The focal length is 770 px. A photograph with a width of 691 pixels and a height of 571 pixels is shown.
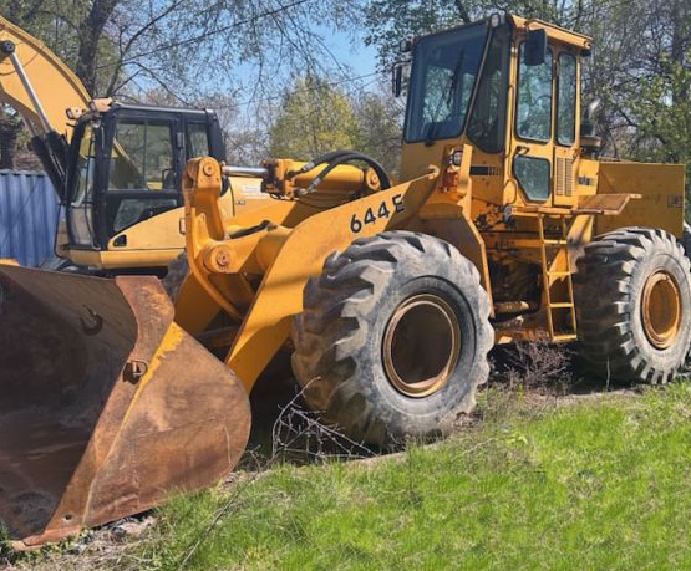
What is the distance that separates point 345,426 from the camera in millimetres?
4812

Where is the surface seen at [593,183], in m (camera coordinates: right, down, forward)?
(2.44, -1.00, 7.58)

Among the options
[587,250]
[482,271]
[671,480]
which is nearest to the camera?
[671,480]

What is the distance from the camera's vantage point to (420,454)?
15.4 feet

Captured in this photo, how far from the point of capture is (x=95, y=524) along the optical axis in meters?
3.75

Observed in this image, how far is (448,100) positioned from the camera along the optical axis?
263 inches

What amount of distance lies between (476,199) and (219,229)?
2331mm

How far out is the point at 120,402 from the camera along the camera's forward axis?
388 cm

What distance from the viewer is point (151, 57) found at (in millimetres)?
15978

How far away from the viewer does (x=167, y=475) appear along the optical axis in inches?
158

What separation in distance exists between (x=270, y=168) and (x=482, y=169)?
1793mm

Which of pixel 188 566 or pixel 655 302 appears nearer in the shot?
pixel 188 566

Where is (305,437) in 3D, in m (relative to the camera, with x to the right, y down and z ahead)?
(-0.27, 1.05, 5.35)

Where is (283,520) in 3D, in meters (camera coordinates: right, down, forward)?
(-0.31, 1.18, 3.90)

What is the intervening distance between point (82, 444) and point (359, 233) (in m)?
2.30

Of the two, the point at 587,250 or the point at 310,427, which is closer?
the point at 310,427

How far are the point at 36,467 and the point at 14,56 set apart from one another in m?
6.80

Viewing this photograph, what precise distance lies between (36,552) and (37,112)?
7.60 metres

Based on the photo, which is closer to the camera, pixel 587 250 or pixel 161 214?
pixel 587 250

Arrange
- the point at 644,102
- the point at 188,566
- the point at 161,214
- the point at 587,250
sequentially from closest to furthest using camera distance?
the point at 188,566, the point at 587,250, the point at 161,214, the point at 644,102

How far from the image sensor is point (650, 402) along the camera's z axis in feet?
20.6

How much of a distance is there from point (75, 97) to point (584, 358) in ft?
23.9

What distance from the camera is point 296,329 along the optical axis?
4.78 metres
